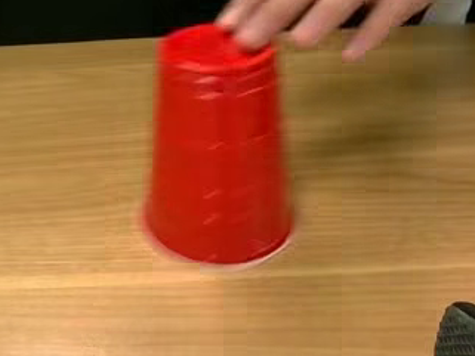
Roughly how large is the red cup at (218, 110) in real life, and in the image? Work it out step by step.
Physical size ≈ 12.9 cm
Opposite edges: (218, 28), (218, 263)
Apparent size = 263 − 28 = 235 px
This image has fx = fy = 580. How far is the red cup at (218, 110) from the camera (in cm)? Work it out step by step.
Distance from the camera = focal length × physical size / apparent size = 580 × 12.9 / 235 = 31.8 cm
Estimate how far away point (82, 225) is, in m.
0.362
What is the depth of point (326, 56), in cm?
55.7
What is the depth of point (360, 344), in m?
0.274
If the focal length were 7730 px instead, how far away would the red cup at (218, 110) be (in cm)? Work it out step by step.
Distance from the camera = focal length × physical size / apparent size = 7730 × 12.9 / 235 = 424.3 cm
